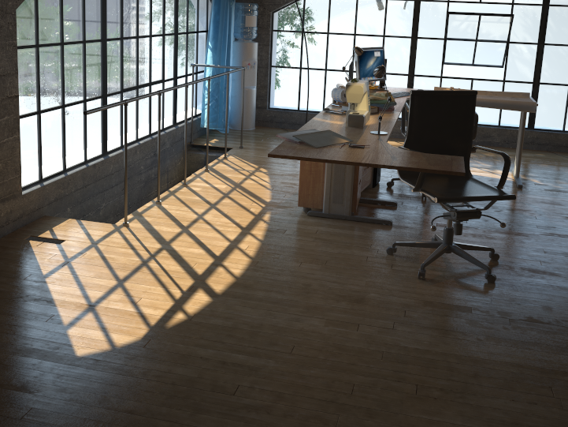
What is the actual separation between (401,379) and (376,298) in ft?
2.61

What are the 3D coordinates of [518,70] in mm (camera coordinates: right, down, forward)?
(6157, -3745, 18204)

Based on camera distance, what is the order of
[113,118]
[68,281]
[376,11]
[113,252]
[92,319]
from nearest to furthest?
[92,319] < [68,281] < [113,252] < [113,118] < [376,11]

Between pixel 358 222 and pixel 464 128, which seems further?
pixel 358 222

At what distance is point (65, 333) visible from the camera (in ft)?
10.3

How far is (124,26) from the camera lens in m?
31.0

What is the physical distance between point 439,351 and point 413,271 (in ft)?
3.11

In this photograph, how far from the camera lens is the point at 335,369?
9.76ft

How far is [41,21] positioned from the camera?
2729 centimetres

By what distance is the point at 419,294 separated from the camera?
3784 mm

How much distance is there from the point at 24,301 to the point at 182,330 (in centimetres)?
84

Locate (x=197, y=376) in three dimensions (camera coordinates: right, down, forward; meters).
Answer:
(-0.35, 0.65, 2.87)

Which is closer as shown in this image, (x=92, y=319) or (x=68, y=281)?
(x=92, y=319)

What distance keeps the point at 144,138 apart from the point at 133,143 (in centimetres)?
24

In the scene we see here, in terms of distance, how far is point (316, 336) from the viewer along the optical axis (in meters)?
3.25

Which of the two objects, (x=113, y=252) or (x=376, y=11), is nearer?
(x=113, y=252)

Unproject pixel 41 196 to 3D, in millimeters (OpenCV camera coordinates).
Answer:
(-1641, -117, 4656)

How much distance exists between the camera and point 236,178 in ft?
19.5

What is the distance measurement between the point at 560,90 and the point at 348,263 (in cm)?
1454

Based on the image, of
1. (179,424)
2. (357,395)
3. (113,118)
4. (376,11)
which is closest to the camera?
(179,424)

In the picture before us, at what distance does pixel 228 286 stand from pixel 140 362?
89cm

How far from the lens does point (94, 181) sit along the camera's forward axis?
538 cm

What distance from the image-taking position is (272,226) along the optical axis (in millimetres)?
4741
